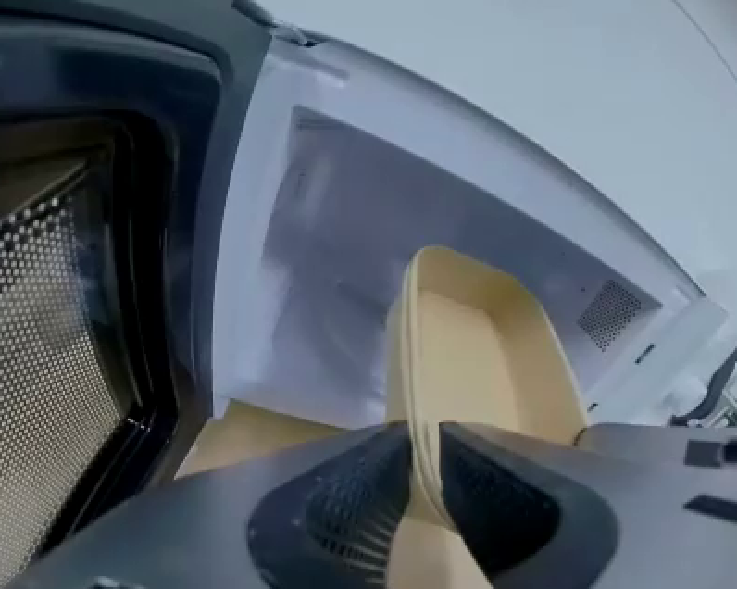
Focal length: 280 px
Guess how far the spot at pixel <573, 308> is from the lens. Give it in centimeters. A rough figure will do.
24 centimetres
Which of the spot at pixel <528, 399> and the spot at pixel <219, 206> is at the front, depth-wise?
the spot at pixel <219, 206>
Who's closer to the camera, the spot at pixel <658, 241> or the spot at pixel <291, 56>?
the spot at pixel <291, 56>
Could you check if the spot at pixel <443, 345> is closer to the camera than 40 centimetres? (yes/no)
yes
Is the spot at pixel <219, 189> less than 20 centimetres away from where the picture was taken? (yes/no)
yes
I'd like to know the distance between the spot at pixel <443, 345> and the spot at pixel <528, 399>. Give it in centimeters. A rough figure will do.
7 centimetres
